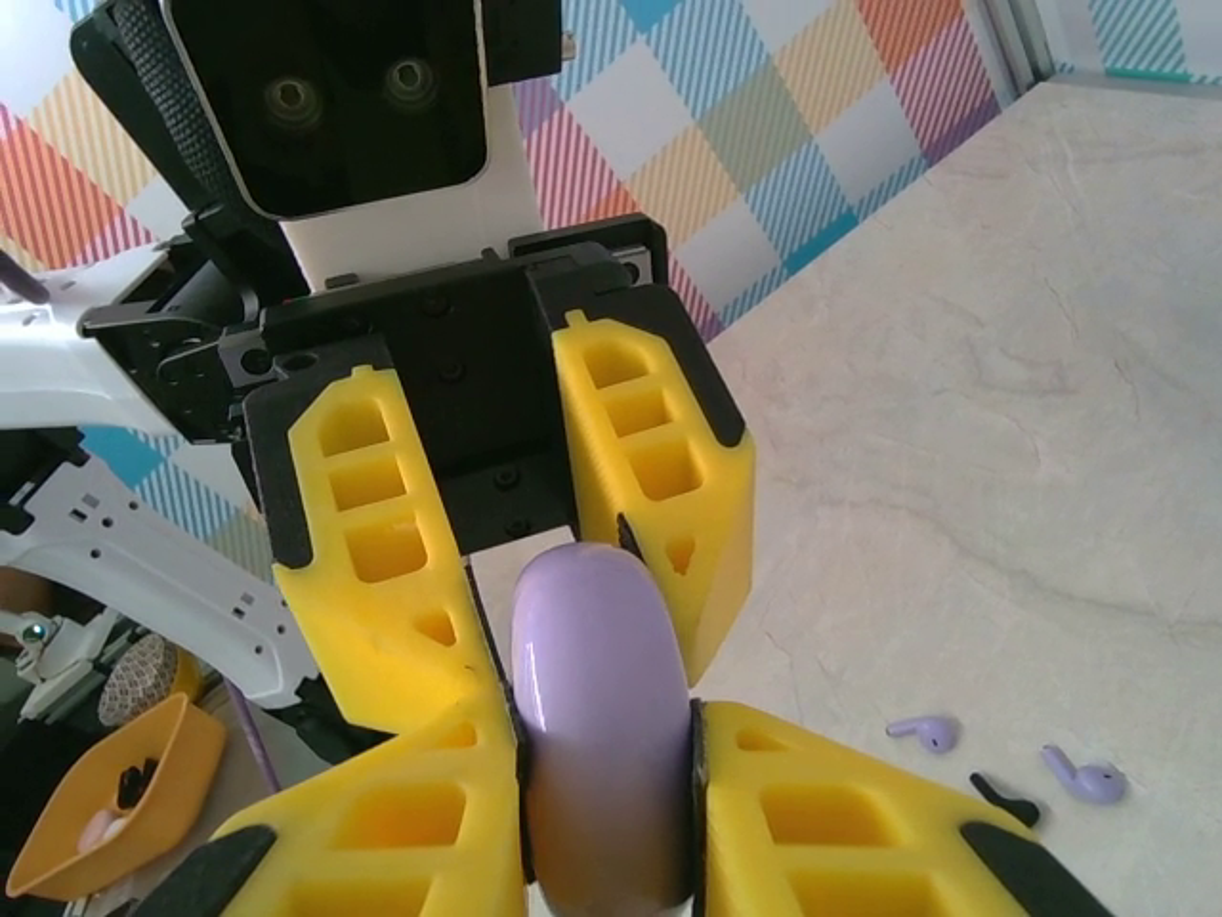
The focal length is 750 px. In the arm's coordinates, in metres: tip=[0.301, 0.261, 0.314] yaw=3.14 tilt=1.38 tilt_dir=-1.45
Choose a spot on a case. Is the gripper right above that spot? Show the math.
Case: pixel (596, 690)
Going straight down, the gripper lands at: (613, 744)
Gap right in the picture ≈ 0.008 m, ignoring height (the point only appears left of the landing spot because of the viewpoint)
Gap up in the picture ≈ -0.004 m
Picture right, in the arm's axes = (cos(yaw), sin(yaw)) = (cos(3.14), sin(3.14)) = (-1.000, 0.002)
Picture up, in the arm's axes = (-sin(yaw), cos(yaw)) = (-0.002, -1.000)
Move = gap right * picture right + gap up * picture up = 0.008 * (-1.000, 0.002) + (-0.004) * (-0.002, -1.000) = (-0.008, 0.004) m
Target = tip + move = (0.301, 0.261) + (-0.008, 0.004) = (0.293, 0.265) m
Distance to move = sqrt((-0.008)^2 + 0.004^2) = 0.009 m
Lined up (within 0.02 m)? 0.009 < 0.02, so yes
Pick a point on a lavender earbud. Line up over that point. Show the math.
Lavender earbud: pixel (927, 726)
Going straight down, the gripper lands at: (613, 744)
Gap right in the picture ≈ -0.010 m, ignoring height (the point only appears right of the landing spot because of the viewpoint)
Gap up in the picture ≈ 0.155 m
Picture right, in the arm's axes = (cos(yaw), sin(yaw)) = (cos(3.14), sin(3.14)) = (-1.000, 0.002)
Picture up, in the arm's axes = (-sin(yaw), cos(yaw)) = (-0.002, -1.000)
Move = gap right * picture right + gap up * picture up = -0.010 * (-1.000, 0.002) + 0.155 * (-0.002, -1.000) = (0.010, -0.155) m
Target = tip + move = (0.301, 0.261) + (0.010, -0.155) = (0.311, 0.106) m
Distance to move = sqrt(0.010^2 + (-0.155)^2) = 0.155 m
Lined up before the move (within 0.02 m)? 0.155 >= 0.02, so no
